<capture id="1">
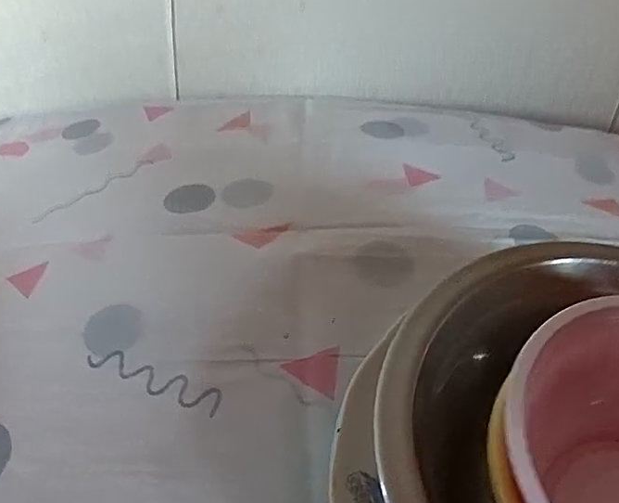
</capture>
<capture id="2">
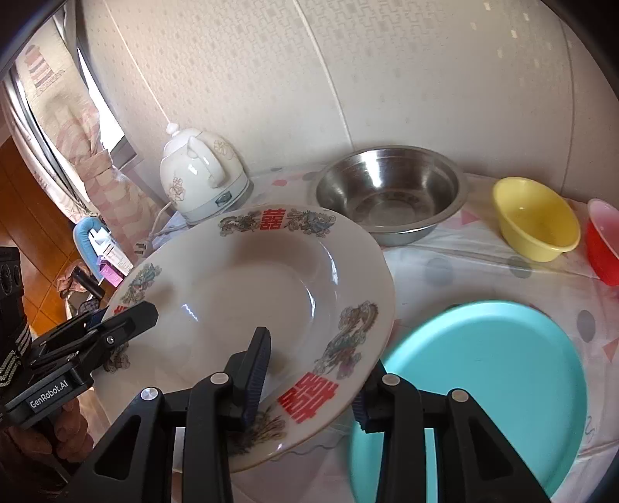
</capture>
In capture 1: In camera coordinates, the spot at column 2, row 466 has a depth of 19.0 centimeters.
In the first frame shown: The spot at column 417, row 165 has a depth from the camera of 35.6 centimeters.
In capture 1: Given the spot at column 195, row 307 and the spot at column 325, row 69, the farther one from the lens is the spot at column 325, row 69.
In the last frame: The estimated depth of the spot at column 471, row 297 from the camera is 16.7 centimeters.
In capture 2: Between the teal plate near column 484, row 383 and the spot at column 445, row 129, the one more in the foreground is the teal plate near column 484, row 383.
